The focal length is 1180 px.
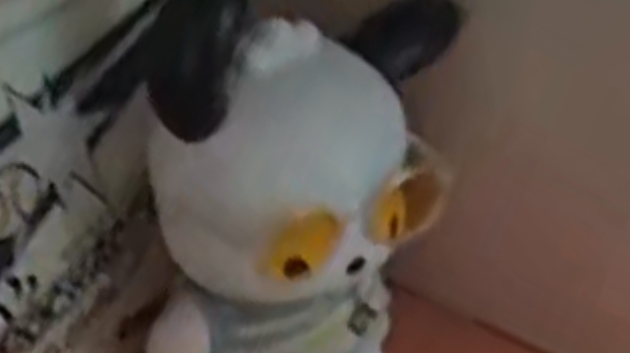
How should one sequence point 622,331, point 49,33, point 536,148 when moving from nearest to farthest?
point 49,33, point 622,331, point 536,148

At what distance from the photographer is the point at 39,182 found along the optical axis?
0.41 meters

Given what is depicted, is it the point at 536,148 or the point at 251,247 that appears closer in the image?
the point at 251,247

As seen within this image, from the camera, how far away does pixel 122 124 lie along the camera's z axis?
1.376 ft

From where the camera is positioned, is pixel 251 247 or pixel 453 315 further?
pixel 453 315

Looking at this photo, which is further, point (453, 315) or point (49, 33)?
point (453, 315)

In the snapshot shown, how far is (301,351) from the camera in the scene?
46.4 centimetres

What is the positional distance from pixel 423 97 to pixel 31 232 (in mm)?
237

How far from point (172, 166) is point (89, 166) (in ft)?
0.12

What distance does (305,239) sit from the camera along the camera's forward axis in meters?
0.41

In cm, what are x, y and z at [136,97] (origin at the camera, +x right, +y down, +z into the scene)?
(-6.2, -2.7, 41.1)

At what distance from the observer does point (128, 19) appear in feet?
1.31

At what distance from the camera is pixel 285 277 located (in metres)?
0.41

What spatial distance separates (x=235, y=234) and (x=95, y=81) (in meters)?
0.07

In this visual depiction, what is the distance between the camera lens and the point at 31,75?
1.289 feet

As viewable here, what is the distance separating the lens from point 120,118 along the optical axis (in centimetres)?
41.7

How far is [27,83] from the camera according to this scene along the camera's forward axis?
393mm

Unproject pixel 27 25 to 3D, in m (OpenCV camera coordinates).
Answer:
(-0.096, -0.050, 0.391)

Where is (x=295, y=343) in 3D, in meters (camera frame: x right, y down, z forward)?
(-0.007, 0.065, 0.461)

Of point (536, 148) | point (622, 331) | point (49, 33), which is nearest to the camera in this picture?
point (49, 33)

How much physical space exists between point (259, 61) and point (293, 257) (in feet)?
0.23

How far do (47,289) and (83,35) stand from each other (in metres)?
0.10
